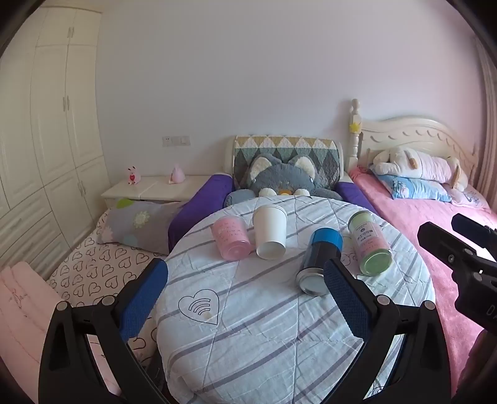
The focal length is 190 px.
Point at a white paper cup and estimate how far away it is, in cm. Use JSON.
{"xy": [270, 218], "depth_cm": 36.0}
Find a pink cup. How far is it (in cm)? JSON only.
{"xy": [228, 230], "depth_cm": 34.0}
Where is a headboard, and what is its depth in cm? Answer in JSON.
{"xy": [399, 128], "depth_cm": 96.7}
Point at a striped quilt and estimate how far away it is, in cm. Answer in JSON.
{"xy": [240, 334], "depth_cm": 21.2}
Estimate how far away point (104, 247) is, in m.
0.977
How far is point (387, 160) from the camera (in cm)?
99.8
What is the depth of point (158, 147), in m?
1.423
